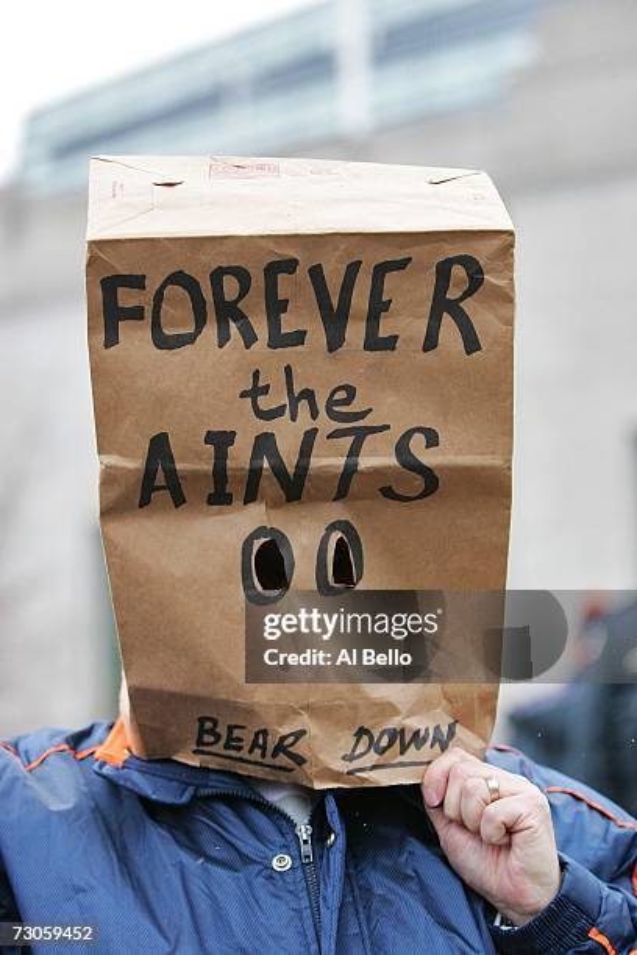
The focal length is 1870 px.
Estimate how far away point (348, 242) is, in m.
1.274
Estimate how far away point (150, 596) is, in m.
1.293
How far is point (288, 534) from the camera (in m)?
1.298
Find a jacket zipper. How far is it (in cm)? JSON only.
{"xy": [302, 841], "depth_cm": 135.0}
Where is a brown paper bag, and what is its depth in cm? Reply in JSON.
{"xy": [303, 453], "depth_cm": 128.9}
